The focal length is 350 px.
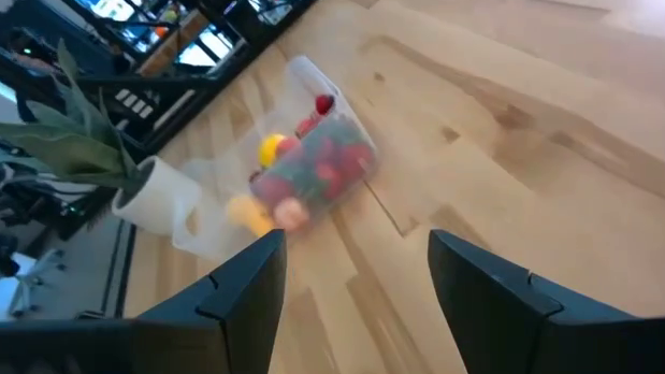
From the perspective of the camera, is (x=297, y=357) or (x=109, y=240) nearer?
(x=297, y=357)

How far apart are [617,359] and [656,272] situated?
0.169m

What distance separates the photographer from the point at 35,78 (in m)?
0.535

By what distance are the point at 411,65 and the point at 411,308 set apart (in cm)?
25.7

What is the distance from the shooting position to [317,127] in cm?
28.3

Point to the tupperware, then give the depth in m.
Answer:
[313, 154], 0.294 m

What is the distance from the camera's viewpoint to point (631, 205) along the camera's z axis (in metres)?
0.188

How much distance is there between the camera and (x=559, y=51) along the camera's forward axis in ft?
0.885

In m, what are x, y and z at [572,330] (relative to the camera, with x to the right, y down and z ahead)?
(0.039, 0.023, 0.056)

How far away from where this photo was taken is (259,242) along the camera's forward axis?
95mm

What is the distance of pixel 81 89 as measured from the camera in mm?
409

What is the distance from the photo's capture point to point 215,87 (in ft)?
2.350

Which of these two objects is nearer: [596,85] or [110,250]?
[596,85]

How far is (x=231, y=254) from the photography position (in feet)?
1.263

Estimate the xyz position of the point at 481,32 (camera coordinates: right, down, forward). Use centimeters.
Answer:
(14.5, -14.9, 33.5)

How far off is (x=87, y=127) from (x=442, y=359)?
0.451 meters

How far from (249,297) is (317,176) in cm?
24.3

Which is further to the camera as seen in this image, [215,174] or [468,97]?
[215,174]
